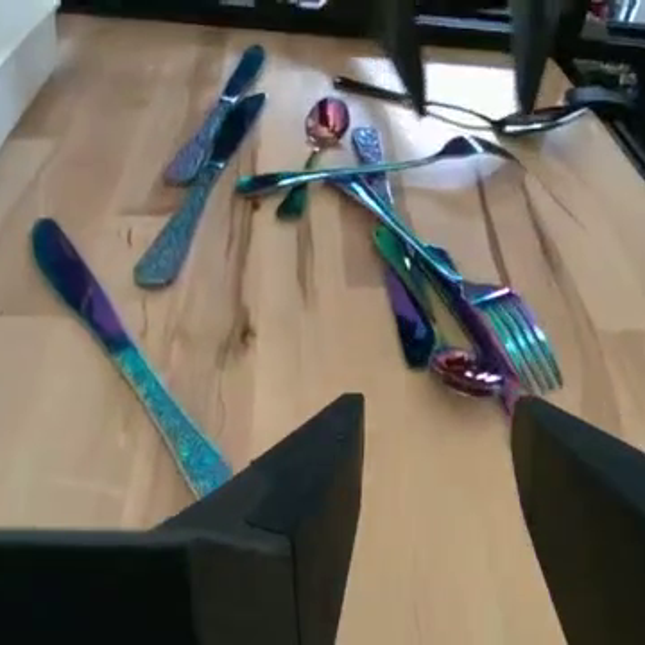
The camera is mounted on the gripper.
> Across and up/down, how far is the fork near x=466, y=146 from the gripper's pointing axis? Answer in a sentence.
Aligning the claw with the fork near x=466, y=146 in gripper coordinates takes 5.0 centimetres to the right and 3.7 centimetres up.
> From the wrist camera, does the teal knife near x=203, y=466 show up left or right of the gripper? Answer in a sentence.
To center on the teal knife near x=203, y=466, the arm must translate left.
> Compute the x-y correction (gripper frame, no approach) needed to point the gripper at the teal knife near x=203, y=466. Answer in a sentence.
To line the gripper up with the teal knife near x=203, y=466 in its own frame, it should move 7.8 centimetres to the left and 6.9 centimetres down.
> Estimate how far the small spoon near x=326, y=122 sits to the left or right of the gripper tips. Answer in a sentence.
Measured left/right from the fingertips, the small spoon near x=326, y=122 sits 5.0 centimetres to the left.
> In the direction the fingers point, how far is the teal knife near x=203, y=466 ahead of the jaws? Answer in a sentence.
The axial distance from the jaws to the teal knife near x=203, y=466 is 9.1 centimetres.
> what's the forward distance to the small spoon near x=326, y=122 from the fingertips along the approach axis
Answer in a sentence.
The forward offset of the small spoon near x=326, y=122 from the gripper's fingertips along the approach axis is 33.6 centimetres.
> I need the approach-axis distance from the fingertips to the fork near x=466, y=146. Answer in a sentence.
The remaining forward travel before the fingers are even with the fork near x=466, y=146 is 33.7 centimetres.
